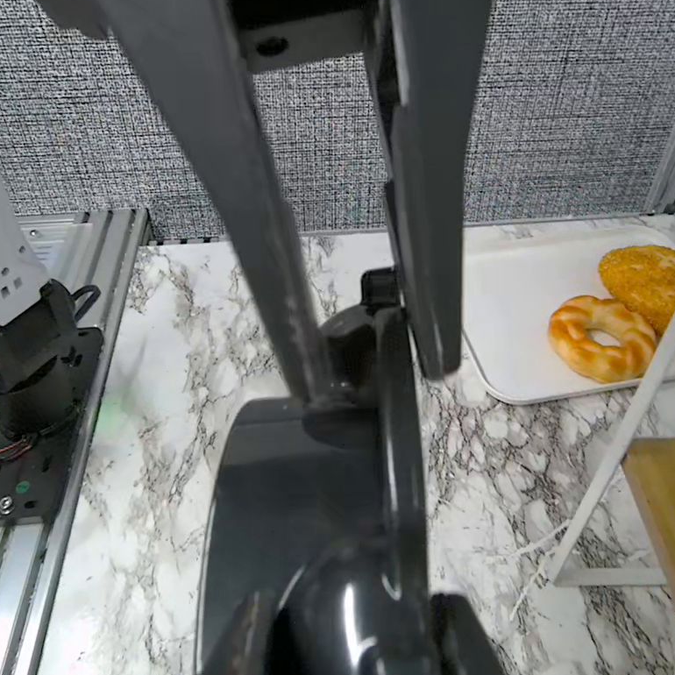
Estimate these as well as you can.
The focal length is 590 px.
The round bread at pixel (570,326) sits 61 centimetres from the camera.
